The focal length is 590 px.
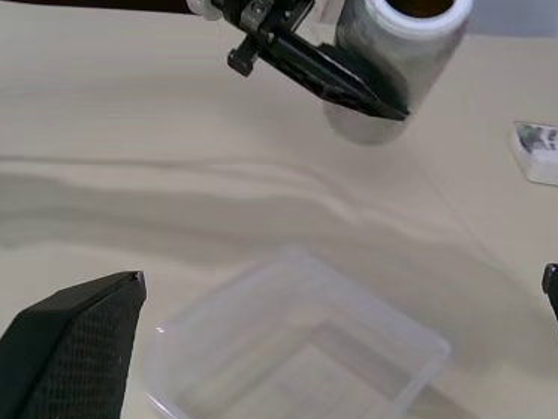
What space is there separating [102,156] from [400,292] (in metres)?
0.23

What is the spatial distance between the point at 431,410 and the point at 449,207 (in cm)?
19.7

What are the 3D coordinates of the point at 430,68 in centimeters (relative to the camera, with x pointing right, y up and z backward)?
(6.7, 6.3, -26.4)

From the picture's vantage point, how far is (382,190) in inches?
18.01

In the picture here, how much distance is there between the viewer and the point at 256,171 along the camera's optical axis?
45.2 cm

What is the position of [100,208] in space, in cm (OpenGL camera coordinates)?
(-11.6, 0.0, -38.8)

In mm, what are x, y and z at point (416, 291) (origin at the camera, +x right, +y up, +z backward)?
(86, -51, -365)

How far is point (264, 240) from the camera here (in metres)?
0.39

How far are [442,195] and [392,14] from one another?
24.4 cm

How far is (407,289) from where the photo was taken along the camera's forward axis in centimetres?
36.5

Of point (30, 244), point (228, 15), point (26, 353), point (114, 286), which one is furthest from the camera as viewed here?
point (30, 244)

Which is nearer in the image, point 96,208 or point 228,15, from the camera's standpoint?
point 228,15

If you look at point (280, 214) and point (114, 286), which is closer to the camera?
point (114, 286)

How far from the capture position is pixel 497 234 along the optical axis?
0.43 metres

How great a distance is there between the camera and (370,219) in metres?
0.42

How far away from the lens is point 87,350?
3.04 inches

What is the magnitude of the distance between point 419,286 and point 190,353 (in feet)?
0.49

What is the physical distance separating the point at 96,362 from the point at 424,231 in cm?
36.5

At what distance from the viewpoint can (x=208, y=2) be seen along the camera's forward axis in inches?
10.90

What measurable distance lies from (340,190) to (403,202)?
0.05 meters

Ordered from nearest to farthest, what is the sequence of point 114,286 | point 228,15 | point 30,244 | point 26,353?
1. point 26,353
2. point 114,286
3. point 228,15
4. point 30,244

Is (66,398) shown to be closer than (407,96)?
Yes

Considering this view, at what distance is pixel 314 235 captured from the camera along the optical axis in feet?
1.30
